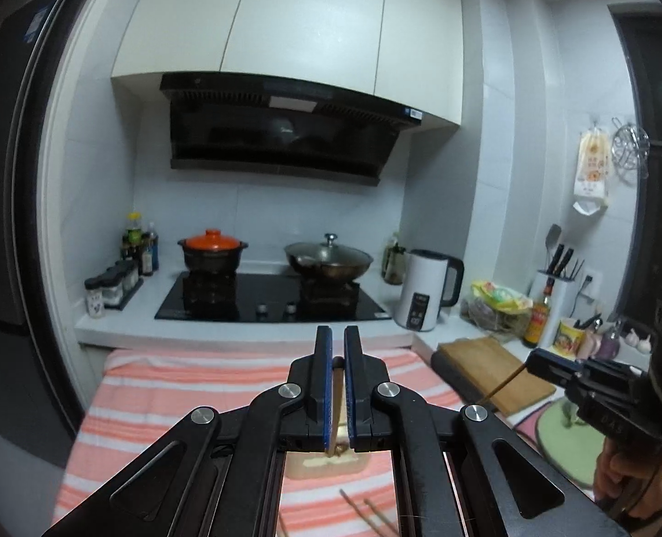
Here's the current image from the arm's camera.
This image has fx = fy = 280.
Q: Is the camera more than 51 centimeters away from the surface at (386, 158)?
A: Yes.
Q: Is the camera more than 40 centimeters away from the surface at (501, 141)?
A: Yes.
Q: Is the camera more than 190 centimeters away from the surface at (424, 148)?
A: No.
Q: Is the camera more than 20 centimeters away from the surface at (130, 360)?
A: Yes.
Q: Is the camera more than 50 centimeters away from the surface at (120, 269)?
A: Yes.
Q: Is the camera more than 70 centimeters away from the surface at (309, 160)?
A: Yes.
